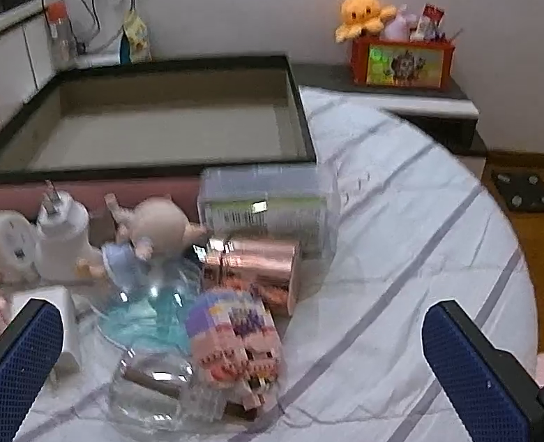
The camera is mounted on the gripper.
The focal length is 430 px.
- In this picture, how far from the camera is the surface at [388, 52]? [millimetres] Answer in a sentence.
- It's about 1251 millimetres away.
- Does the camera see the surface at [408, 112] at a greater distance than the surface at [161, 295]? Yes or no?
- yes
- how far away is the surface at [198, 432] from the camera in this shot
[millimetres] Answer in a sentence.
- It's about 195 millimetres away.
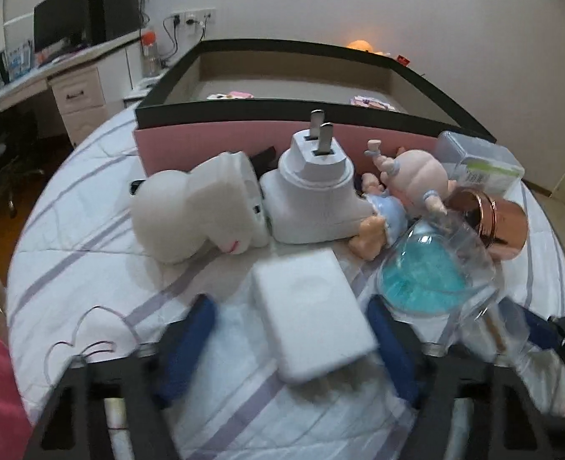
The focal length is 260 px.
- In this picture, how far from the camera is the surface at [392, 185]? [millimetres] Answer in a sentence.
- It's about 137 millimetres away.
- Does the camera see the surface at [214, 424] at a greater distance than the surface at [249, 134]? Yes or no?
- no
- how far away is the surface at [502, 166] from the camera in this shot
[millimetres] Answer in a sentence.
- It's about 135 millimetres away.
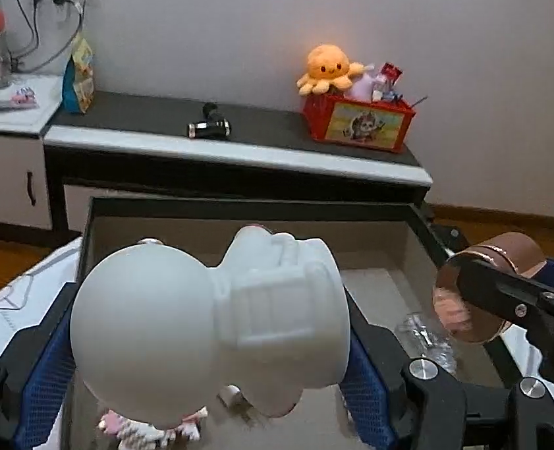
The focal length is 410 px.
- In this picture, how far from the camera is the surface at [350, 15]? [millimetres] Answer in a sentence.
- It's about 1230 millimetres away.
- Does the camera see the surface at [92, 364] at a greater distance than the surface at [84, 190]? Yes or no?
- no
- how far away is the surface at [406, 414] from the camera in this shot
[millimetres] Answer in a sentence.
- It's about 74 millimetres away.
